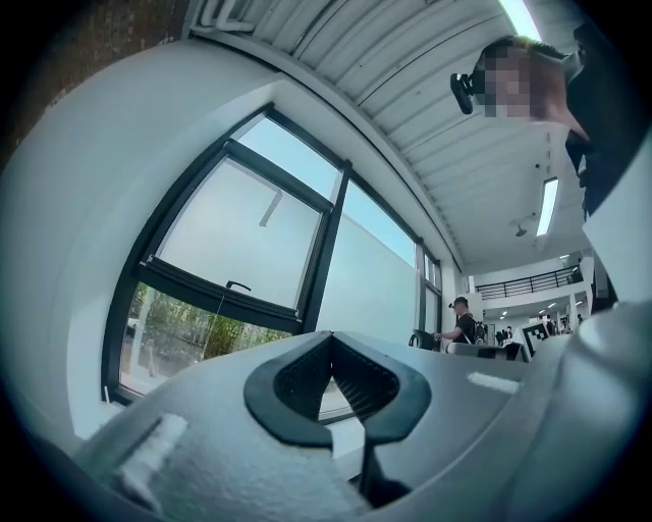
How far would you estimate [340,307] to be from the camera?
1063mm

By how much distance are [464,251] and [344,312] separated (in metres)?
3.380

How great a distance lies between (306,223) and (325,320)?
2.188ft

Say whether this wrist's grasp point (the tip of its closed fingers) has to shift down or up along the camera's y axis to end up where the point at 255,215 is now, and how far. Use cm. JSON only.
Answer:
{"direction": "up", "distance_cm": 28.8}

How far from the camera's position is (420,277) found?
1.992 metres

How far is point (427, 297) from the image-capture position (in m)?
2.067

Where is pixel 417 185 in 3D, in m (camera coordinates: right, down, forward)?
(1.030, -0.819, 1.536)

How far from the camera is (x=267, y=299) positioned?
78.5 centimetres

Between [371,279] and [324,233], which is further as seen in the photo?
[371,279]

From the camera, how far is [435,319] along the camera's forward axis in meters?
2.187

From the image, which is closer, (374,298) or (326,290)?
(326,290)

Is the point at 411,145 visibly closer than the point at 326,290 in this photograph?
No

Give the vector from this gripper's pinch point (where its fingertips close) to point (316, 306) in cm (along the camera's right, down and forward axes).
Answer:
(-7.3, 23.2, 73.5)

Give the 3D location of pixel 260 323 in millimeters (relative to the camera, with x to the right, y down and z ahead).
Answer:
(-328, 330, 678)

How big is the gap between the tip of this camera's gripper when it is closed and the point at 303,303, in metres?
0.769

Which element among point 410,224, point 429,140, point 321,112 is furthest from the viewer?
point 410,224

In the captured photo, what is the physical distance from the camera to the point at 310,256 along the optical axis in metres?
0.968

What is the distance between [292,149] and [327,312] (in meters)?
1.319

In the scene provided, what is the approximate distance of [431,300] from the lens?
2.168 metres

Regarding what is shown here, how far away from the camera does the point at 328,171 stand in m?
1.346

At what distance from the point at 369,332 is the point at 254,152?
5.161ft

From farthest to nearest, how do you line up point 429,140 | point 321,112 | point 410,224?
point 410,224
point 429,140
point 321,112

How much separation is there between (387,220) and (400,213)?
275 millimetres

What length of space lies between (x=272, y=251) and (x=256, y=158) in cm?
58.0

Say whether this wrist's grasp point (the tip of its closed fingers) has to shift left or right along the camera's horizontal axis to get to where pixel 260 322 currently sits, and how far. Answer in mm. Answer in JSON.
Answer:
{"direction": "left", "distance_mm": 336}

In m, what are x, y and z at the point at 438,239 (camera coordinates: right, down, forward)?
(1.789, -0.274, 2.166)

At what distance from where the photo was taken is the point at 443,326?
2190 millimetres
